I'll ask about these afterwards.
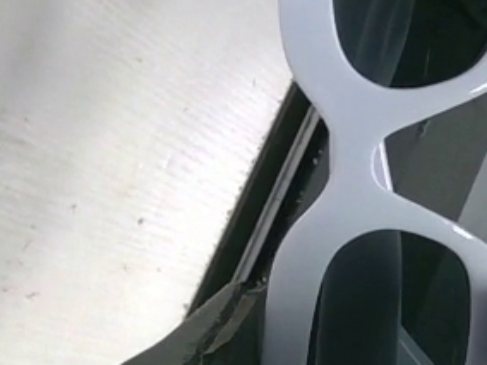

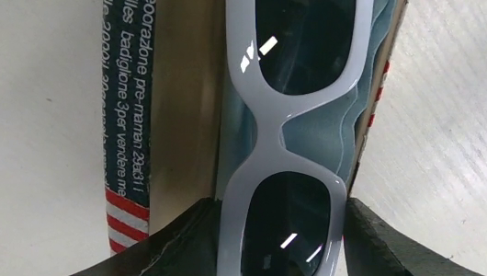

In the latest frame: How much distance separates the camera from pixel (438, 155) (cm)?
Around 17.7 centimetres.

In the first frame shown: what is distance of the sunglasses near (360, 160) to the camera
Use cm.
Around 13.0 centimetres.

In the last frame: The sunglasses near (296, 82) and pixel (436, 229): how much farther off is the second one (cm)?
Around 7.5 centimetres.

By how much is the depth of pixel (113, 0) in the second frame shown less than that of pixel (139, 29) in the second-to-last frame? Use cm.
18.7 centimetres.

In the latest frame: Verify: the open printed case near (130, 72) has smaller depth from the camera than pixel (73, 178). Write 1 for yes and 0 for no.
1

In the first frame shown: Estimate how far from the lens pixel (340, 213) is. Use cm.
Around 13.1 centimetres.

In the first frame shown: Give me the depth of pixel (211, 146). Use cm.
Around 32.8 centimetres.

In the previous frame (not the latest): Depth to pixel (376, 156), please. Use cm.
Around 13.0 centimetres.

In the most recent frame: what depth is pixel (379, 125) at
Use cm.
Around 17.1 centimetres.

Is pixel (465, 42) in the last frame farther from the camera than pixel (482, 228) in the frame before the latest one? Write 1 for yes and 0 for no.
0

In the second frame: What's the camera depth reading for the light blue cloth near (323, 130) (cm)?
Around 13.0 centimetres.

